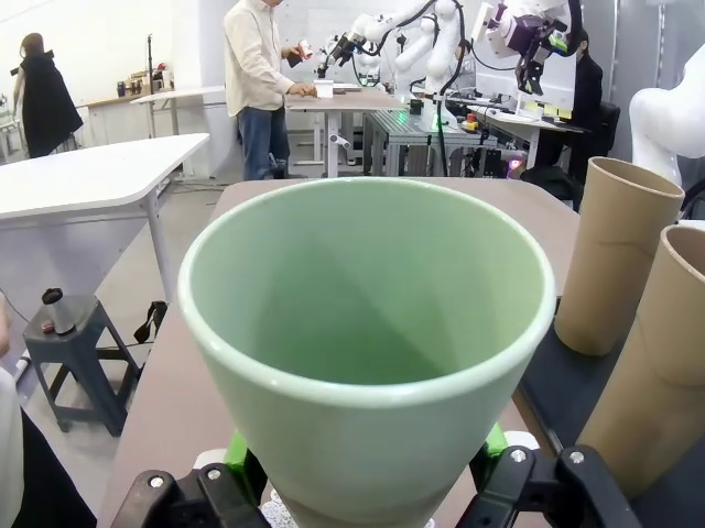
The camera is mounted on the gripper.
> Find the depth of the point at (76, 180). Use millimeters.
778 mm
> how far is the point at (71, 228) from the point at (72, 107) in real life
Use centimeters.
123.0 cm
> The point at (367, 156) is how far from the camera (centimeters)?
303.9 cm
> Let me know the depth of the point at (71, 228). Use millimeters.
2617 mm
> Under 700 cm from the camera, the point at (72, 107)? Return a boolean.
true
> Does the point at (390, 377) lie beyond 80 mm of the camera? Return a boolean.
true
